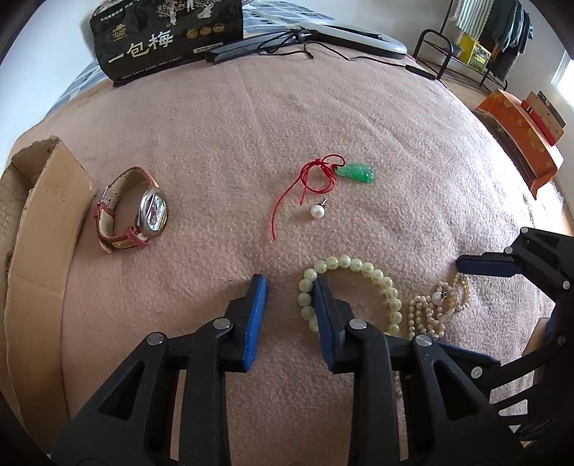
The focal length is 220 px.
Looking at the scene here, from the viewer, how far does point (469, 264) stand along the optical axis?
0.400 feet

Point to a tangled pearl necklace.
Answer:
(430, 312)

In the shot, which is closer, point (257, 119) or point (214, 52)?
point (257, 119)

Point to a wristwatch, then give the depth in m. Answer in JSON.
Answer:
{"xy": [143, 212], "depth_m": 0.110}

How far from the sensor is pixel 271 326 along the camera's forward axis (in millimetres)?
109

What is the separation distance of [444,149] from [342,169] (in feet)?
0.477

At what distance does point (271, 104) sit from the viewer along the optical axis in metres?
0.194

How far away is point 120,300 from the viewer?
0.104 meters

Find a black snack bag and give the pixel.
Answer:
(165,34)

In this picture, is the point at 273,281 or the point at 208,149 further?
the point at 208,149

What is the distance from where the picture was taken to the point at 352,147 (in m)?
0.172

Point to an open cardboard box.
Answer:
[32, 229]

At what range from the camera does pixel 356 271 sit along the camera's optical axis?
0.123 m

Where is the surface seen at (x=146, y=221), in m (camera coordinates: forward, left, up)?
(0.113, 0.085, 0.002)

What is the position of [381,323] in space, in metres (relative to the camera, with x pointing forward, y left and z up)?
(0.112, -0.055, -0.057)

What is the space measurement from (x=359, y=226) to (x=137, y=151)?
19.7 centimetres

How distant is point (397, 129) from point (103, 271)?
0.938 ft

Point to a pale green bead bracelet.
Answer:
(362, 267)

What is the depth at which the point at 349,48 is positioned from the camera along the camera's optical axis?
0.307m

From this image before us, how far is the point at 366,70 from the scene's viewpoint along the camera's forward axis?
0.863ft

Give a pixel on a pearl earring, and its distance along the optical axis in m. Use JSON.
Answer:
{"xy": [318, 212], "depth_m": 0.135}

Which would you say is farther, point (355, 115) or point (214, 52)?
point (214, 52)

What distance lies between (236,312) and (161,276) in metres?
0.063
